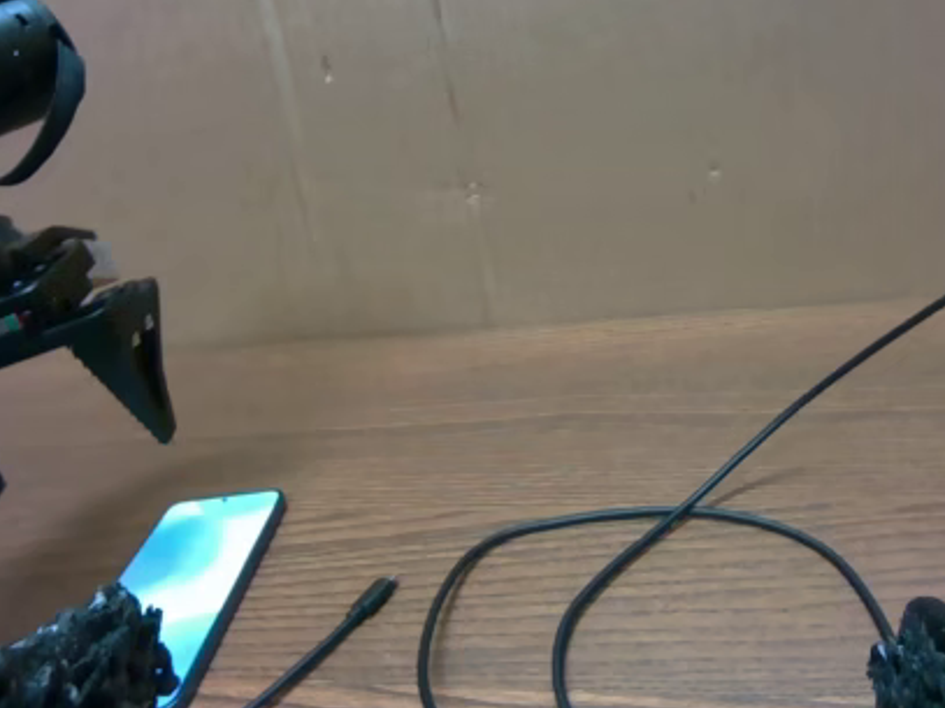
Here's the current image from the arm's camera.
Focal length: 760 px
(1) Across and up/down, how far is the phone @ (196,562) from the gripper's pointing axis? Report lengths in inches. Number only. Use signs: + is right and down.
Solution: -7.2, 7.7
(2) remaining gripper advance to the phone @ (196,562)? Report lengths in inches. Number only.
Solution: 9.8
